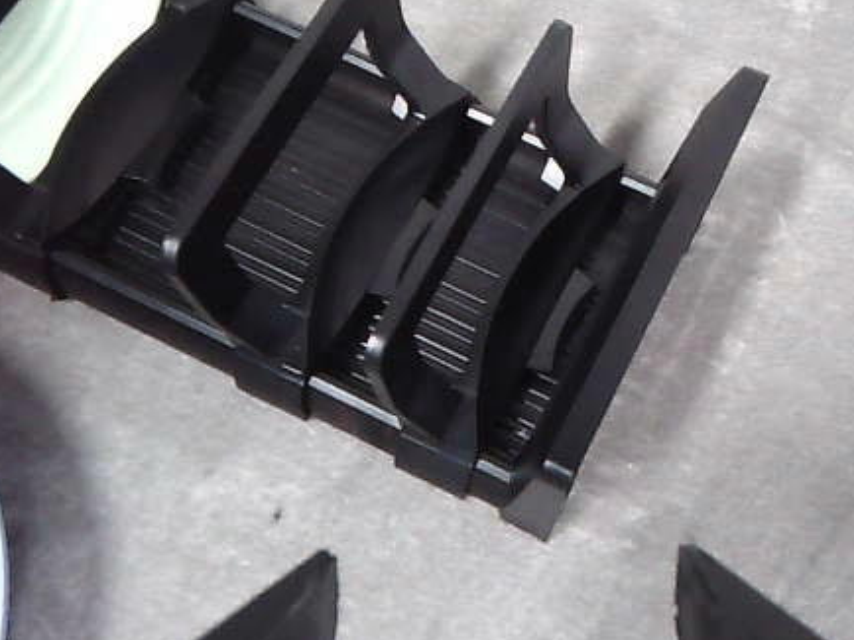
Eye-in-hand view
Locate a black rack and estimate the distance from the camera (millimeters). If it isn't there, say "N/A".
x=353, y=229, 256 millimeters
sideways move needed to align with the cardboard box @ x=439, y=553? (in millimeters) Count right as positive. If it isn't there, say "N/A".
N/A
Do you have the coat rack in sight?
no
